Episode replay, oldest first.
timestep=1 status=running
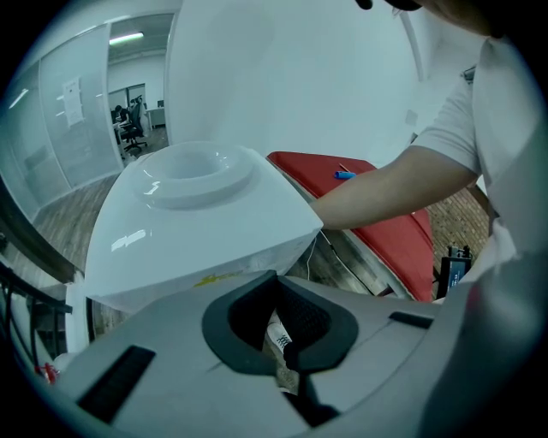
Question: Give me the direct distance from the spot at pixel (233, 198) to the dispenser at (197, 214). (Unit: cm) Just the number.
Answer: 5

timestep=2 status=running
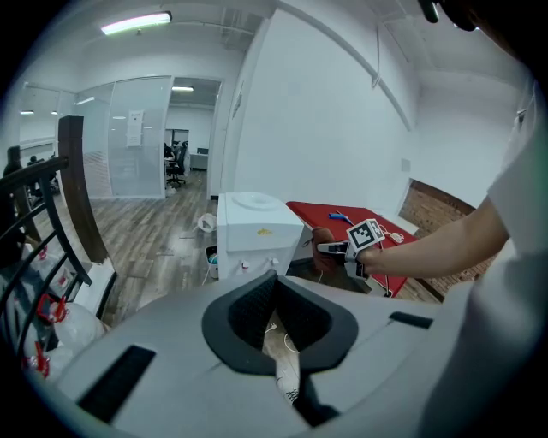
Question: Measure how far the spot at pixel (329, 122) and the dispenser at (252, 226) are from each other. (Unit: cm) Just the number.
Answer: 93

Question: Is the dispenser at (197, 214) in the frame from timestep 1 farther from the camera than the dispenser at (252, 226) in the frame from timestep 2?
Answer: no

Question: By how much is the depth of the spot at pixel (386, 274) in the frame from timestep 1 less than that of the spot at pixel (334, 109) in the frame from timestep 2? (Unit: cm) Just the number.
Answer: 46

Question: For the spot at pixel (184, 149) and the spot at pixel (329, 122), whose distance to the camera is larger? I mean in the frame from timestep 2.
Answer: spot at pixel (184, 149)

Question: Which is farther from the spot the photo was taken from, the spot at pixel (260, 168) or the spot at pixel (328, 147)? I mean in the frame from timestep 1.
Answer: spot at pixel (328, 147)

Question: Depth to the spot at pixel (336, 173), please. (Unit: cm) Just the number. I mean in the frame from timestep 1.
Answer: 53

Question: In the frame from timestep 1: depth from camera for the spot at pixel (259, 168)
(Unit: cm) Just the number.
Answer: 24

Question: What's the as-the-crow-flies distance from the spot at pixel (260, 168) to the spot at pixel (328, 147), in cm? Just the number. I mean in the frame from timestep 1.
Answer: 72

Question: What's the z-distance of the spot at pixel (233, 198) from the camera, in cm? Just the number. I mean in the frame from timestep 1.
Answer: 16

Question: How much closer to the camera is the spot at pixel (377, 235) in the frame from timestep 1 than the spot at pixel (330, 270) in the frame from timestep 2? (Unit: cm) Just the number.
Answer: 7

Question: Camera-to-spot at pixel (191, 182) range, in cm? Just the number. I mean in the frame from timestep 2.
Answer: 328

